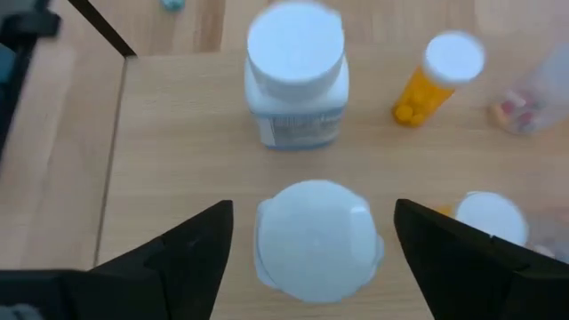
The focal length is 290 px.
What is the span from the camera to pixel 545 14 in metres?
0.257

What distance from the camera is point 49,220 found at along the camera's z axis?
9.15 inches

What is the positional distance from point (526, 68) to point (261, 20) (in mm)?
192

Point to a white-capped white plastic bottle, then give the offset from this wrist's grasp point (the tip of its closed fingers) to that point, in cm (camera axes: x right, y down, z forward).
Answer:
[313,240], offset (-0.2, 0.7, -1.6)

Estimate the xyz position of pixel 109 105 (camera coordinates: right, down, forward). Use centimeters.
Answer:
(-16.0, -5.1, 25.8)

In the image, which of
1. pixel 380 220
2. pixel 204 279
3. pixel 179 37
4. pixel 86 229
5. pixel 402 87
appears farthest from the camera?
pixel 179 37

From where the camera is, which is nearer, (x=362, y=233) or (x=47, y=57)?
(x=362, y=233)

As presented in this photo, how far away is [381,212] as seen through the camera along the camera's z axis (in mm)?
175

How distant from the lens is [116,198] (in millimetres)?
187

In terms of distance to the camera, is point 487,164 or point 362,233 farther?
point 487,164

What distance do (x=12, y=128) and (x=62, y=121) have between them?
4.7cm

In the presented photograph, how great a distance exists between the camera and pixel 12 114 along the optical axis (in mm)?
261

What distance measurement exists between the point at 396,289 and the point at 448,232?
0.104 meters

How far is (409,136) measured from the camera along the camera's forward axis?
0.613 ft

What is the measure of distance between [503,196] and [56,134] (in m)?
0.350

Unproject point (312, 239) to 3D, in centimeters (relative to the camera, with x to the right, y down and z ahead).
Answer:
(0.9, 2.5, 9.3)

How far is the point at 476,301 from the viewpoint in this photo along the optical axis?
0.067 metres

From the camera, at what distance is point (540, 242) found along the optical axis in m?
0.159
